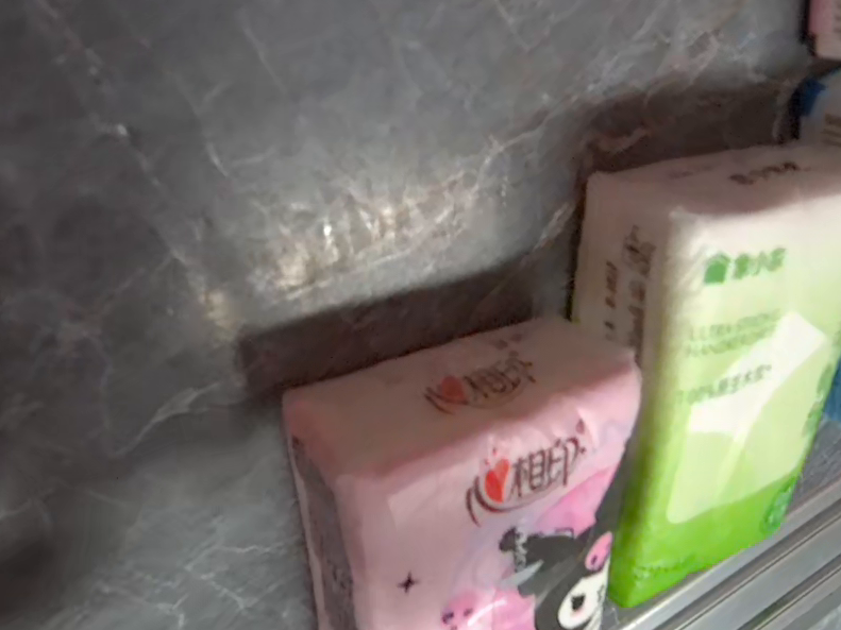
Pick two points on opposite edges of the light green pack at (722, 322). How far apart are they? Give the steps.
Physical size: about 7.4 cm
Edges: (689, 573), (745, 150)
Size in the image = sqrt((745 - 689)^2 + (573 - 150)^2) = 427 px
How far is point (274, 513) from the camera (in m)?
0.123
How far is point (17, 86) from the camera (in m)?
0.080
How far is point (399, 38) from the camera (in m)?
0.098
